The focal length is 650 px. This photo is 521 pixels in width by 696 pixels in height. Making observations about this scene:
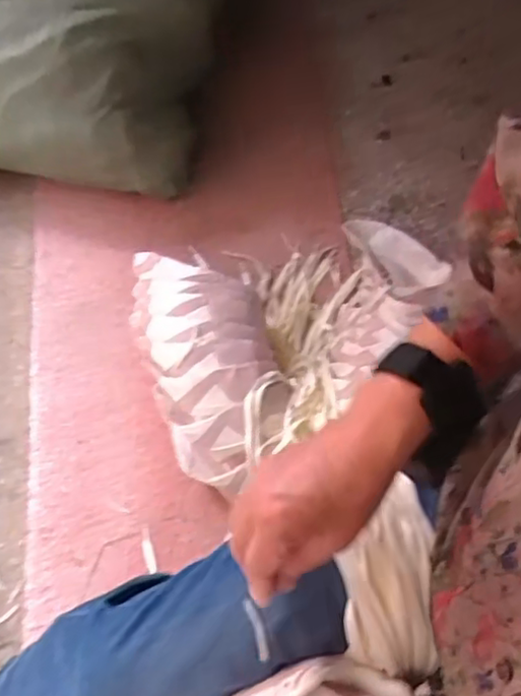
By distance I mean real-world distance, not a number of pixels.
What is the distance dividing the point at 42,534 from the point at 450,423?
0.701 m

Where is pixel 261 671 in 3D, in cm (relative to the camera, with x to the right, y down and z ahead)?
(0.2, 21.4, 41.1)

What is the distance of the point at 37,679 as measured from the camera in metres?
0.543

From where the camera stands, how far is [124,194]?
117.3 centimetres

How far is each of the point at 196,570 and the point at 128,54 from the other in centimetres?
86.6

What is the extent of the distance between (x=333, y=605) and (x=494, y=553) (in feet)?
0.436

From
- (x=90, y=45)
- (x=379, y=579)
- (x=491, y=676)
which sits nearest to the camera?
(x=491, y=676)

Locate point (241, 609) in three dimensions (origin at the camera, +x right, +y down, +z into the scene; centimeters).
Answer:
(-1.1, 17.3, 41.7)

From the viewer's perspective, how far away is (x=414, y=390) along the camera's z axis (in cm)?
34.8

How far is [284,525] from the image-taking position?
34.2cm

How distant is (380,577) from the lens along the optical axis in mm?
408

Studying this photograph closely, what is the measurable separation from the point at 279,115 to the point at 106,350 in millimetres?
611

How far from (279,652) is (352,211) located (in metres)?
0.899

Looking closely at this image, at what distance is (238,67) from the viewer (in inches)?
50.13

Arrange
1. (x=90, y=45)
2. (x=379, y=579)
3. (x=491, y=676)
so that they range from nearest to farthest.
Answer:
(x=491, y=676)
(x=379, y=579)
(x=90, y=45)

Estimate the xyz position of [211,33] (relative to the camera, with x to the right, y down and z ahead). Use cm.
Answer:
(-6.9, -51.9, 120.5)

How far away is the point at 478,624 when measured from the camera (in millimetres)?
337

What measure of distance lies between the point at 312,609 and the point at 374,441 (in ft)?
0.453

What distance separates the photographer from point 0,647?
835mm

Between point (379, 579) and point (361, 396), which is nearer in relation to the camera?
point (361, 396)

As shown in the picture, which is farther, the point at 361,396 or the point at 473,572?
the point at 361,396

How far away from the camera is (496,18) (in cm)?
150.6
